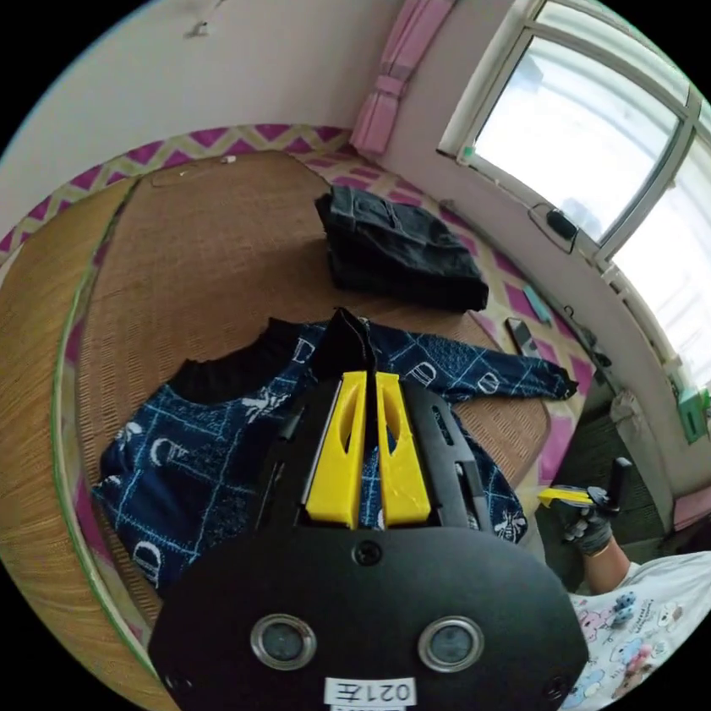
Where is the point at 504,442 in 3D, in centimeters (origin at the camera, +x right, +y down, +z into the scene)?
(29.3, 17.0, 39.4)

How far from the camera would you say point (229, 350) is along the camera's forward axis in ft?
1.252

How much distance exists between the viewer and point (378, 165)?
1352 mm

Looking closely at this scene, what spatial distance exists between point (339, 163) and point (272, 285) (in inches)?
48.78

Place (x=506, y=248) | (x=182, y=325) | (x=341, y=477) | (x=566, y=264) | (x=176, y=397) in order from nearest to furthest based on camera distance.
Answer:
1. (x=341, y=477)
2. (x=176, y=397)
3. (x=182, y=325)
4. (x=566, y=264)
5. (x=506, y=248)

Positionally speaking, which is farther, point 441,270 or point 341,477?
point 441,270

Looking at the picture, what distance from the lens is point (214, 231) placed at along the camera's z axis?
0.570 metres

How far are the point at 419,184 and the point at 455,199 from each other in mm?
270

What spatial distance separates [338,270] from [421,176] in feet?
3.940

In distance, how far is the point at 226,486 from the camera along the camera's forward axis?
266 millimetres

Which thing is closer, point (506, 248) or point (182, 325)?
point (182, 325)

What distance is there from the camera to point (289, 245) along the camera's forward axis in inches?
23.01

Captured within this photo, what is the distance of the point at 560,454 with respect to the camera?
0.416 m

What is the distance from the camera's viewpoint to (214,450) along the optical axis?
28.6cm

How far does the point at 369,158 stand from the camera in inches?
54.00

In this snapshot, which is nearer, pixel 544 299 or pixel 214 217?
pixel 214 217

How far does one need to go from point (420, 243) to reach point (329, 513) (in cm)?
51.7

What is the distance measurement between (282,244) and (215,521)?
60.9 centimetres

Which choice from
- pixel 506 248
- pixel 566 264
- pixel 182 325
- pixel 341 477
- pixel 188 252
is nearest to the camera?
pixel 341 477

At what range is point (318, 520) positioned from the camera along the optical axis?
58mm

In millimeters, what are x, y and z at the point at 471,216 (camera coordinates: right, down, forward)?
(583, -736, 1035)

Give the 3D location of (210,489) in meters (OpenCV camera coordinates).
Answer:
(-0.200, 0.174, 0.258)

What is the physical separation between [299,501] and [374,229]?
17.22 inches
